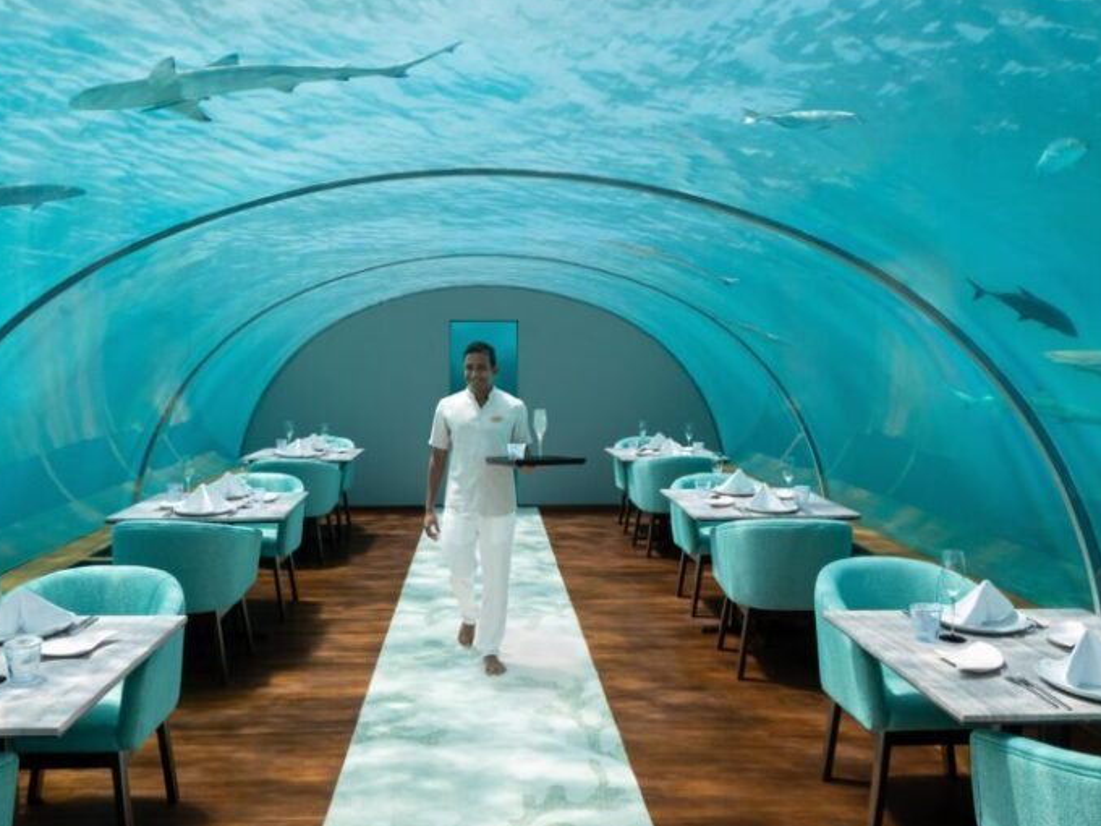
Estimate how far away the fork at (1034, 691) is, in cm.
317.4
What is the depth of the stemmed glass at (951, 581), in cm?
405.5
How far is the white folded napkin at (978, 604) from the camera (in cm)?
386.5
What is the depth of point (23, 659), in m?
3.21
